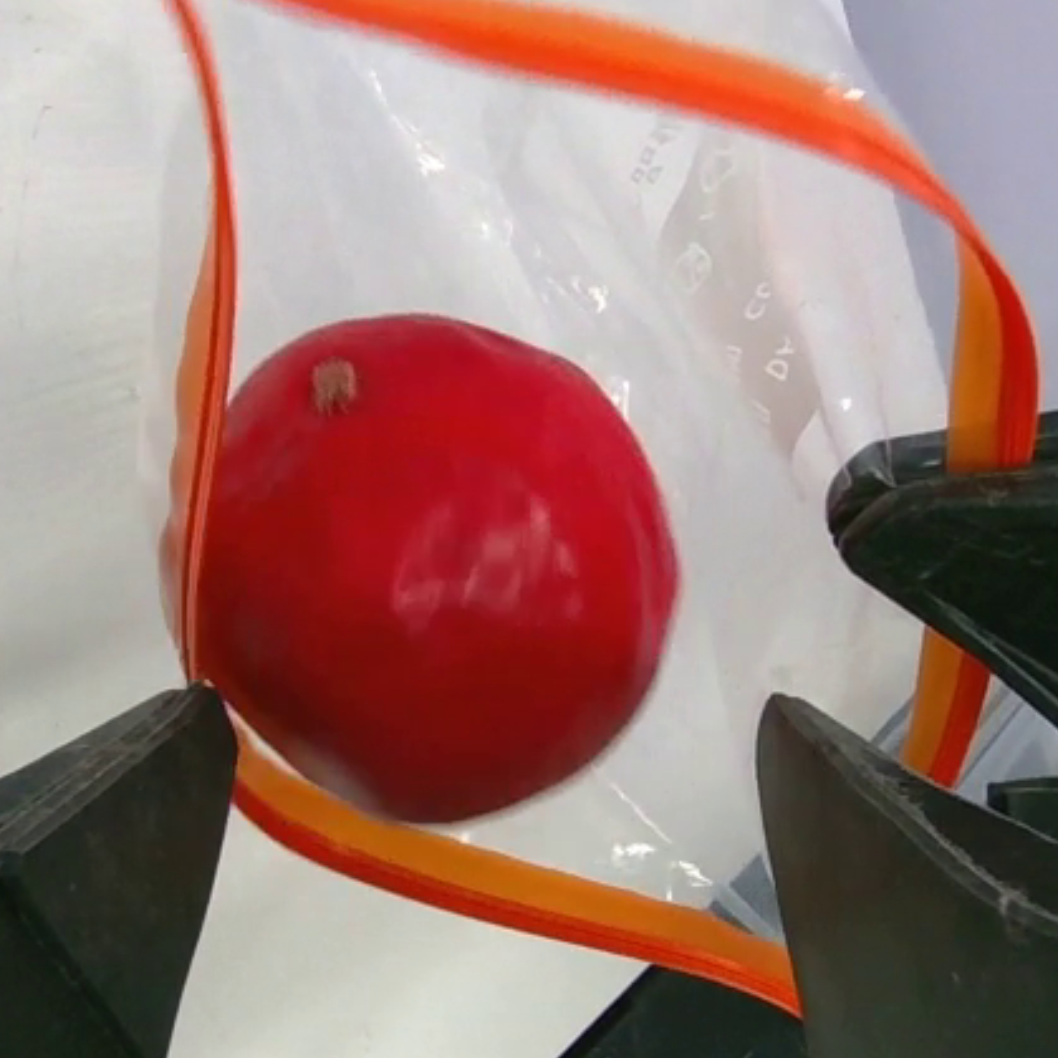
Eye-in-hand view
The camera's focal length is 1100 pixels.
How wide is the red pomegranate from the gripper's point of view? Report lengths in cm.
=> 6.7 centimeters
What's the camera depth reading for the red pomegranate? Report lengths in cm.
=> 14.2 centimeters
